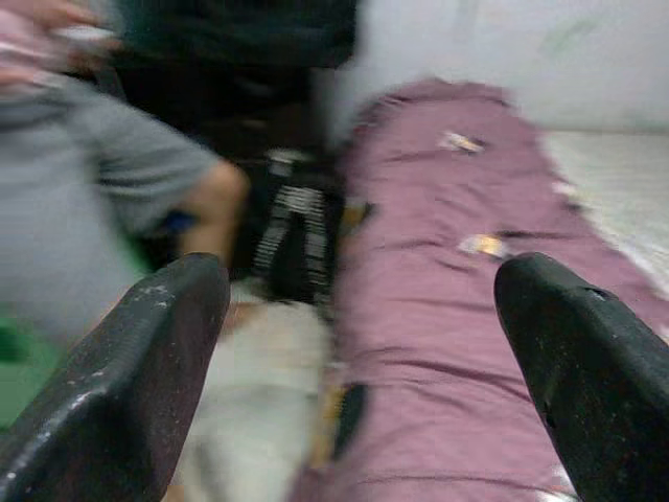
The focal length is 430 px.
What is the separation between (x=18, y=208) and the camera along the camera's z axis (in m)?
0.576

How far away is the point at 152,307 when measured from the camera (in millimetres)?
68

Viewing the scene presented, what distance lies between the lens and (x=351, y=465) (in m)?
0.462

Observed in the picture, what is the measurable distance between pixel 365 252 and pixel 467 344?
0.278 meters

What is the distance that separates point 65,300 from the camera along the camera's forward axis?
572 mm

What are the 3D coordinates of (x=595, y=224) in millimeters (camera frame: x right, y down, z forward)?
(532, -60, 872)

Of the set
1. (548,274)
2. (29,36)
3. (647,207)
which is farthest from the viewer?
(647,207)

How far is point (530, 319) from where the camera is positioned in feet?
0.286

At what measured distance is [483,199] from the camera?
89.2 centimetres

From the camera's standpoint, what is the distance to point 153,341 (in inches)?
2.49

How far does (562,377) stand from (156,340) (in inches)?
2.72

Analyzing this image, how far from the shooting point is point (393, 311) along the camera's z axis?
2.022 ft

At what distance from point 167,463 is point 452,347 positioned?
1.659 feet

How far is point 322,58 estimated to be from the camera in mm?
972

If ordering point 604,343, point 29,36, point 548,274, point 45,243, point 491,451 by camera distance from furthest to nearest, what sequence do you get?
point 29,36 → point 45,243 → point 491,451 → point 548,274 → point 604,343

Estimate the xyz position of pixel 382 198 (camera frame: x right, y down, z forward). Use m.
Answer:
(0.094, -0.115, 0.894)

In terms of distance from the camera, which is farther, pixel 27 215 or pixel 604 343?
pixel 27 215

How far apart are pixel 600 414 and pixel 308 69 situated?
1.054 metres

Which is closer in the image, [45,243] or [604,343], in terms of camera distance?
[604,343]

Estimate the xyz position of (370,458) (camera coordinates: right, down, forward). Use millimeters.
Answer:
(35, 216, 448)

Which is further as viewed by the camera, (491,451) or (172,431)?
(491,451)

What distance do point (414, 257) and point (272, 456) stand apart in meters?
0.520
